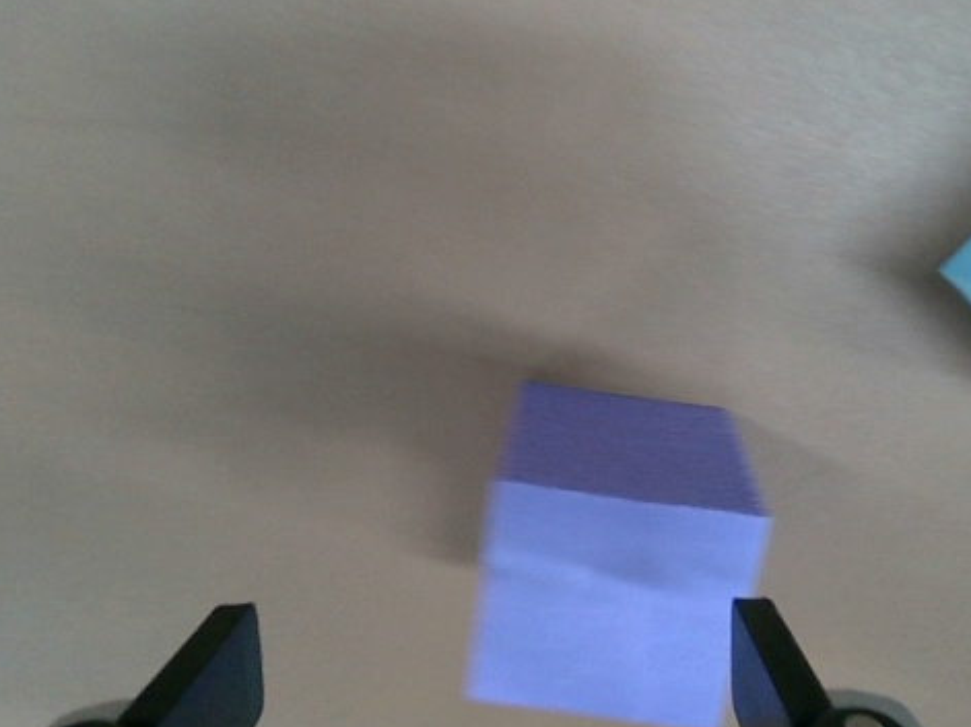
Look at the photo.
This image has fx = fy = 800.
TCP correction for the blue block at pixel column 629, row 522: right 2.9 cm and up 1.4 cm
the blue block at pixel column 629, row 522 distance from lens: 17.8 cm
